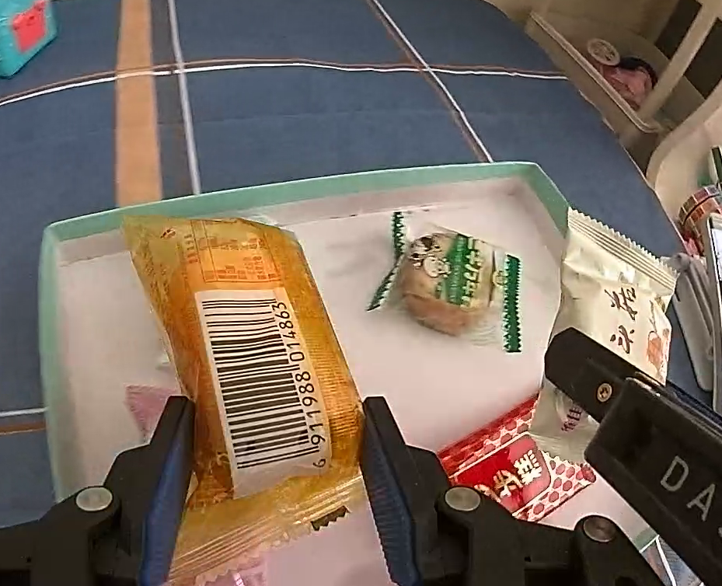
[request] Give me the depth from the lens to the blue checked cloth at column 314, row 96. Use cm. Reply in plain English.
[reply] The blue checked cloth at column 314, row 96 appears at a camera distance of 30.6 cm.
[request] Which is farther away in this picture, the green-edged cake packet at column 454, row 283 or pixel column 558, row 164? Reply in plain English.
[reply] Out of the green-edged cake packet at column 454, row 283 and pixel column 558, row 164, the one further from the camera is pixel column 558, row 164.
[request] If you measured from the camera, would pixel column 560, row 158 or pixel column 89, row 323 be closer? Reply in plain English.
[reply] Of pixel column 89, row 323 and pixel column 560, row 158, the one nearer the lens is pixel column 89, row 323.
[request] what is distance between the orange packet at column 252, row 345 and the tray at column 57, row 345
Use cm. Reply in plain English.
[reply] Straight-line distance, the orange packet at column 252, row 345 to the tray at column 57, row 345: 11.7 cm.
